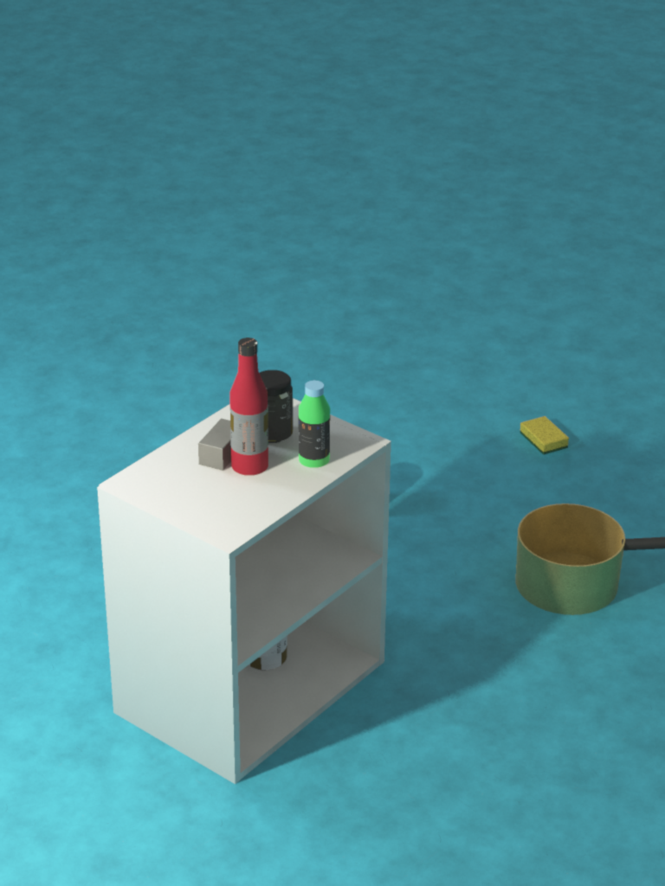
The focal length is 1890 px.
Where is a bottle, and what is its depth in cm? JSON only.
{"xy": [314, 426], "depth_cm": 301.8}
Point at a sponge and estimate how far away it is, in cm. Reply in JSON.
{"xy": [544, 435], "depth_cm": 397.1}
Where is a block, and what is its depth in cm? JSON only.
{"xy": [216, 446], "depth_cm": 303.3}
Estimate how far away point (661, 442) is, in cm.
400.2
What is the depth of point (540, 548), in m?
3.65
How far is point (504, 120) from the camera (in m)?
5.41
